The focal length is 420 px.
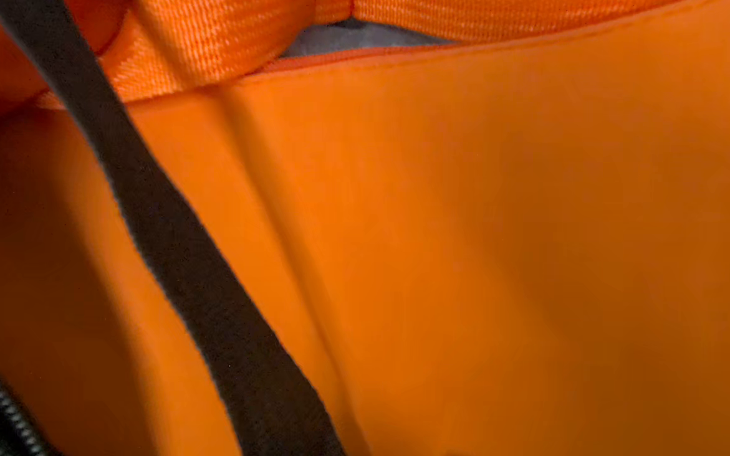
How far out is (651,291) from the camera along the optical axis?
0.097 m

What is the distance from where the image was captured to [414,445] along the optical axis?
0.294ft

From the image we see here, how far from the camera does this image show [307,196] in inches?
4.25

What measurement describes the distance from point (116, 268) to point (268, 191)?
0.041 meters

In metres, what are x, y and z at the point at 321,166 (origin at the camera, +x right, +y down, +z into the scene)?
(-0.012, -0.015, 0.110)

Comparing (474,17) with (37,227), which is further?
(474,17)

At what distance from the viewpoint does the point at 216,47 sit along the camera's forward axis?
0.114m

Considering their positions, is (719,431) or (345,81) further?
(345,81)

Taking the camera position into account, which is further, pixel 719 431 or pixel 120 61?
pixel 120 61

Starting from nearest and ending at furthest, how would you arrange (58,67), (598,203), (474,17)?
(58,67)
(598,203)
(474,17)

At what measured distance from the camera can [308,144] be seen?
0.112 m

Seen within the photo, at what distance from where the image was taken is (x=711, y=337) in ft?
0.304

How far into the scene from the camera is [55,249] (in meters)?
0.099

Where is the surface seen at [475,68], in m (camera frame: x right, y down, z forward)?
(0.029, -0.039, 0.115)

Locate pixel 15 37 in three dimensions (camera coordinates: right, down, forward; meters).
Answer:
(-0.068, -0.034, 0.081)

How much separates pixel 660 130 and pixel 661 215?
2.0cm

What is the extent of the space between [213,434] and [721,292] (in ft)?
0.382

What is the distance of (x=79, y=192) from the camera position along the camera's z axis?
104 millimetres

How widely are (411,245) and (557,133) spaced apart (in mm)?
46

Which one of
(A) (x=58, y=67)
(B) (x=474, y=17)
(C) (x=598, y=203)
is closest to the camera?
(A) (x=58, y=67)

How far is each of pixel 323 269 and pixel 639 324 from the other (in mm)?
73

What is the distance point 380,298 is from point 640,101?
0.080 meters

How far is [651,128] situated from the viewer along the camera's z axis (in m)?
0.108
